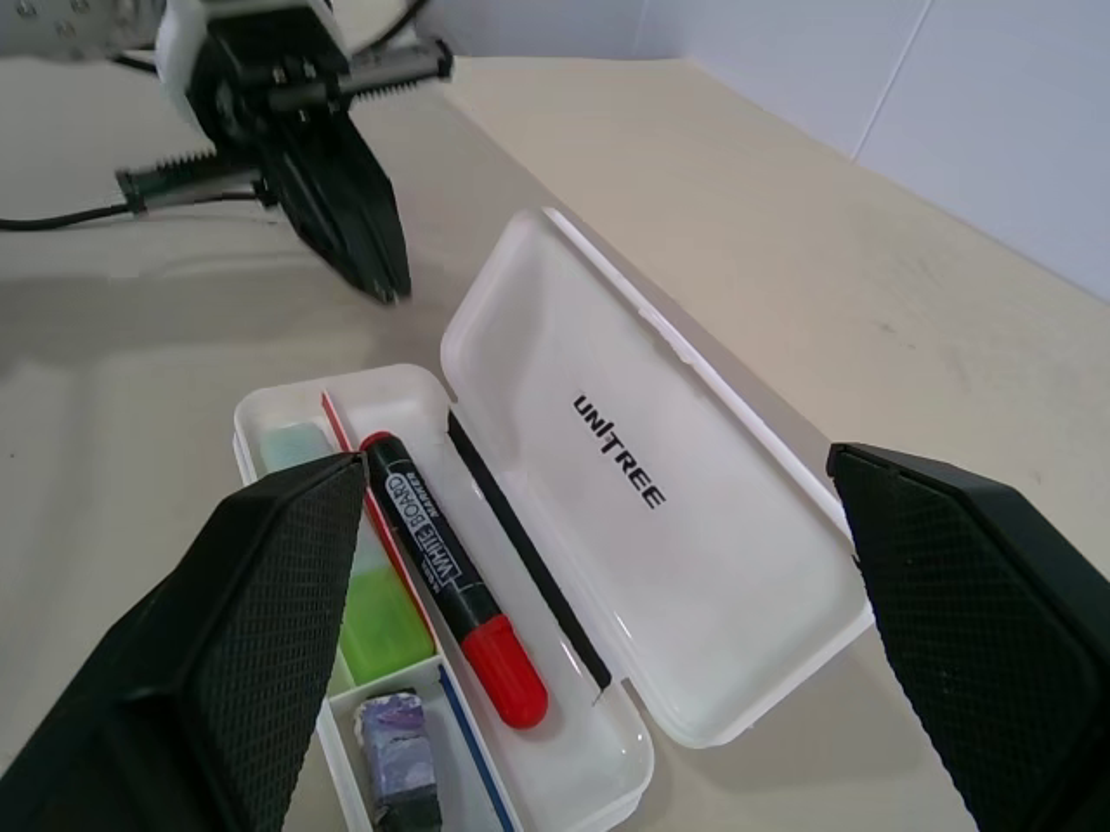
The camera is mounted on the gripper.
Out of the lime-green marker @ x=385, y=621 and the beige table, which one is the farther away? the beige table
